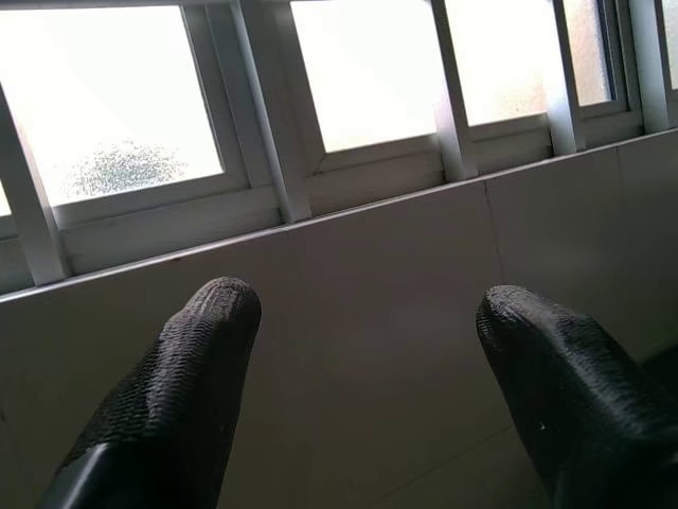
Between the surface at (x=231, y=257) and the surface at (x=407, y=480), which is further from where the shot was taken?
the surface at (x=407, y=480)
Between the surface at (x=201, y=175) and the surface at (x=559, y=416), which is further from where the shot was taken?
the surface at (x=201, y=175)
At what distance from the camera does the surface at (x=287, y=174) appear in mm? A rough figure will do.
368 mm
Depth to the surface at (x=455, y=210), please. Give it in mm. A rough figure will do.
372 mm
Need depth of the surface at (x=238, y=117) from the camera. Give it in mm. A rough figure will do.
370 mm
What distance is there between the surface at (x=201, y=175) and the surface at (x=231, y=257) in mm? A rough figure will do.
121 mm
